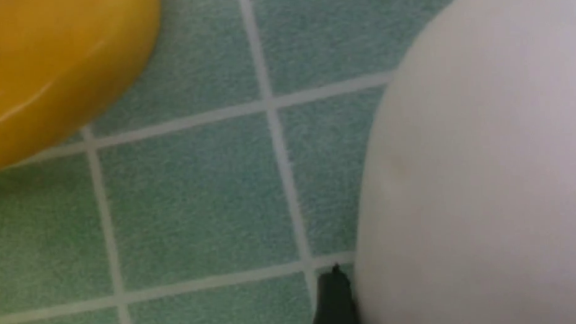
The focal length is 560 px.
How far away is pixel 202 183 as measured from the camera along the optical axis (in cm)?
13.3

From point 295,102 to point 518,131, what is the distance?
0.058m

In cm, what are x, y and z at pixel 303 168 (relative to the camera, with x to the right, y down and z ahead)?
(0.4, 0.2, 13.0)

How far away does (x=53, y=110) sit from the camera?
0.113m

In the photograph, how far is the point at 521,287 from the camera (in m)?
0.079

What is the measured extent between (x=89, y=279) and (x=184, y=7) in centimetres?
7.1

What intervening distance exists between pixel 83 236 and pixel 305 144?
60 millimetres

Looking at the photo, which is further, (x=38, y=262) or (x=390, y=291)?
(x=38, y=262)

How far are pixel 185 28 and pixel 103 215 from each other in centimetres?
5.0

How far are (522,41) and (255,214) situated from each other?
0.069m

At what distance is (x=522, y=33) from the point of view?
3.48 inches

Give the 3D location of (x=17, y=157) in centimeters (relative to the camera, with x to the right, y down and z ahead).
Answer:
(-5.8, -0.1, 11.8)

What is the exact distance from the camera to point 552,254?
0.258 feet

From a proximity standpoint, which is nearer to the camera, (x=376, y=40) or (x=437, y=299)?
(x=437, y=299)

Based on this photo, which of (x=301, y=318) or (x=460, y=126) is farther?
(x=301, y=318)

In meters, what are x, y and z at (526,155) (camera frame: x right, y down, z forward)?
(0.034, -0.001, 0.081)

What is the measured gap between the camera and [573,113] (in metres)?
0.081

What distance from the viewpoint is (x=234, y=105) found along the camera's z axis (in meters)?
0.133

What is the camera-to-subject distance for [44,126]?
0.114 metres

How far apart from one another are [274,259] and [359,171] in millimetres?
28

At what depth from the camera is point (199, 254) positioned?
13.3cm
